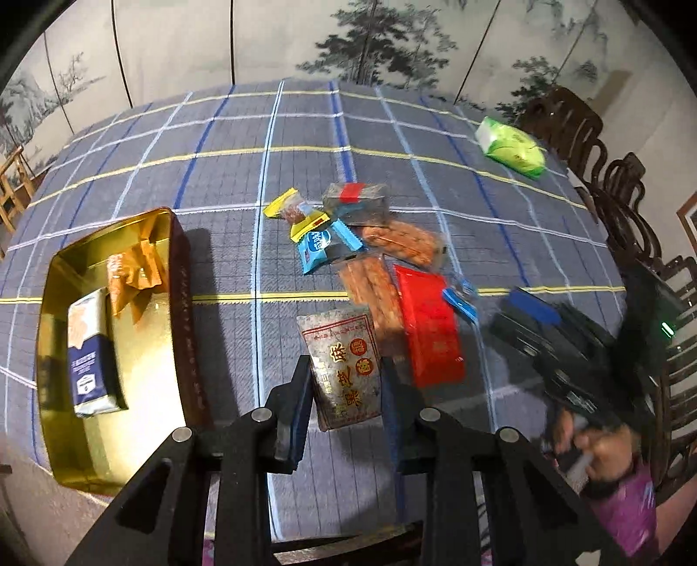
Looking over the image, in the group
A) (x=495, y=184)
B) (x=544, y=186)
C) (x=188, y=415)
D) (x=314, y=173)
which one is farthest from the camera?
(x=544, y=186)

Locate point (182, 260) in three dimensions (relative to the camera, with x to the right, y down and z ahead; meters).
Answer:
(-0.147, -0.032, 0.207)

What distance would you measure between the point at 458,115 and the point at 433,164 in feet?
0.932

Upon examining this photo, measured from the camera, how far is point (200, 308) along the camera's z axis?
216 mm

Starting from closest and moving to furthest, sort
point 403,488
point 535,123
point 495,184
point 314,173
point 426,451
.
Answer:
point 426,451, point 403,488, point 314,173, point 495,184, point 535,123

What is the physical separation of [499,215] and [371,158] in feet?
0.663

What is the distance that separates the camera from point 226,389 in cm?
19.2

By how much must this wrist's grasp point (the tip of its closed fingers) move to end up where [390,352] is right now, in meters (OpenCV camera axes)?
(0.037, 0.013, 0.090)

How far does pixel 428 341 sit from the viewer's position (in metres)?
0.215

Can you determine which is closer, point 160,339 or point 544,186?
point 160,339

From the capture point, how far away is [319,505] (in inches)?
6.45

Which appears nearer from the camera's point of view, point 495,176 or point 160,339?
point 160,339

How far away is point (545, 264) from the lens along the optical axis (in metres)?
0.313

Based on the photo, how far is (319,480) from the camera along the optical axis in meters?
0.174

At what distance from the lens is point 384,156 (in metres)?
0.343

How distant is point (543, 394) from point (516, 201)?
30.6cm

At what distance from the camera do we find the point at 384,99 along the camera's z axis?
1.455 ft

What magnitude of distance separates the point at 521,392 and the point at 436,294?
146 millimetres

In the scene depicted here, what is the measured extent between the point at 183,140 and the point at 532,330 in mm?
502

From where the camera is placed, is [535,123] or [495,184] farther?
[535,123]

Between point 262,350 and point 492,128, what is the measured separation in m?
0.527

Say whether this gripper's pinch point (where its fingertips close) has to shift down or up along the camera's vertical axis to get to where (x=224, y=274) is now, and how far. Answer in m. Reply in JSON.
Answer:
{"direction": "up", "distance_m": 0.055}

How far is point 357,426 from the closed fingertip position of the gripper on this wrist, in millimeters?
97

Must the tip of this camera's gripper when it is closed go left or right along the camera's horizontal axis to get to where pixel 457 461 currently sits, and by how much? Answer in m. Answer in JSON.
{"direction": "right", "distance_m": 0.028}

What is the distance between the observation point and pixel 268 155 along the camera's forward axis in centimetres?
31.1

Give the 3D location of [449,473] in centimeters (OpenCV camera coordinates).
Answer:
(2.5, 4.3, 5.1)

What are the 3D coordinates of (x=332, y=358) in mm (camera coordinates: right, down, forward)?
(-6, 27, 112)
